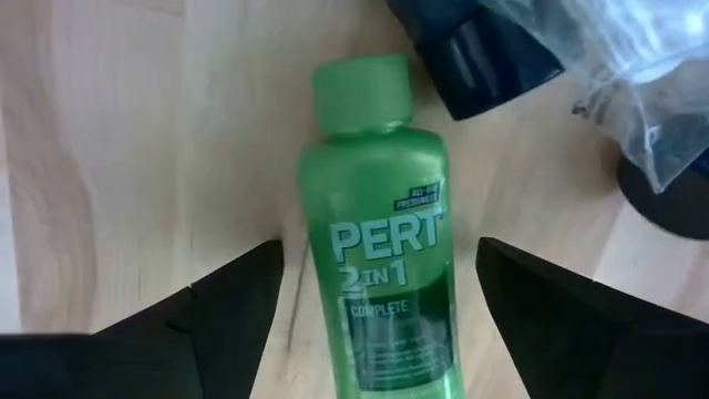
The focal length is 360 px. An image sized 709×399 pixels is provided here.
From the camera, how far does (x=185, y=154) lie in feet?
0.317

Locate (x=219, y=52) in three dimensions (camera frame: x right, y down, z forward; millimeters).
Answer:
(-33, -36, 90)

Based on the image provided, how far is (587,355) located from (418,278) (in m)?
0.035

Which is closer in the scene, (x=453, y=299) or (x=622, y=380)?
(x=622, y=380)

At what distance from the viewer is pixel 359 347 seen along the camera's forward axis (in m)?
0.084

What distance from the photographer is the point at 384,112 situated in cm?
7.7

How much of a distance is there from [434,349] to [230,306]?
0.048 meters

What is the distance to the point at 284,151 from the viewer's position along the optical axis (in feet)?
0.322

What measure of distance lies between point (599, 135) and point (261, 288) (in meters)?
0.102

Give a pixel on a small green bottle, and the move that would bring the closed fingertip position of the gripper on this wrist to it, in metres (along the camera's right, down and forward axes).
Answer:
[377,244], offset (-0.005, -0.009, -0.032)

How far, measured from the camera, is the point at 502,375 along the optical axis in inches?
4.96

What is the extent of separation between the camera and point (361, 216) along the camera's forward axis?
7.6cm

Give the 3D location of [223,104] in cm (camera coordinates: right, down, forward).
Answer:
(-3.4, -2.4, 9.4)

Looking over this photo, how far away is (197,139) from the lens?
9.6 cm

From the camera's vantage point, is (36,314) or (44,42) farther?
(36,314)

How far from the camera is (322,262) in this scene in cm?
8.3

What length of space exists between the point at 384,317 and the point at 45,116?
98 mm

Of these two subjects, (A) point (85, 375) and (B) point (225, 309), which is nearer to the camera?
(A) point (85, 375)
